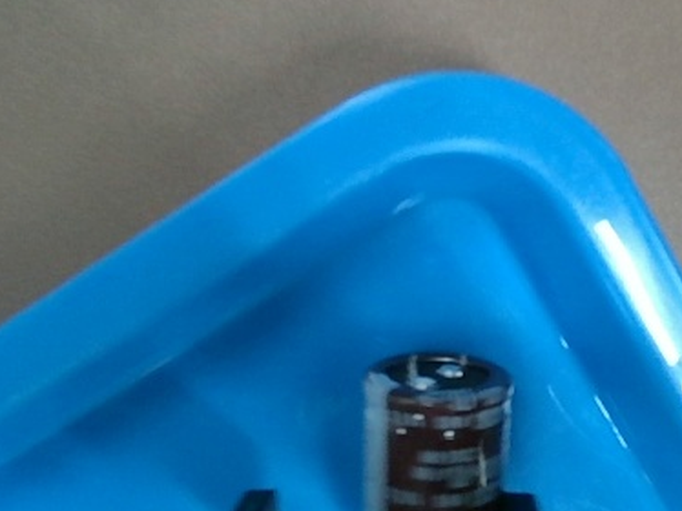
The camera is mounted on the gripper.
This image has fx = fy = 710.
I want to know how far the blue tray at (x=646, y=281) is from the camera. Answer in a sentence.
Answer:
The camera is 119 millimeters from the blue tray at (x=646, y=281).
I want to know how far the capacitor at (x=438, y=469) is from the camera. Answer in a sentence.
Answer:
The camera is 129 millimeters from the capacitor at (x=438, y=469).
I want to know how far the spot at pixel (x=619, y=81) is from the camera. Answer in a sentence.
Answer:
The camera is 144 millimeters from the spot at pixel (x=619, y=81).
I want to know how far the spot at pixel (x=185, y=81) is from the camera. Answer in a sentence.
Answer:
The camera is 152 millimeters from the spot at pixel (x=185, y=81).
I want to know how far the spot at pixel (x=485, y=398) is from the camera. Answer in a sentence.
Answer:
The camera is 131 millimeters from the spot at pixel (x=485, y=398).
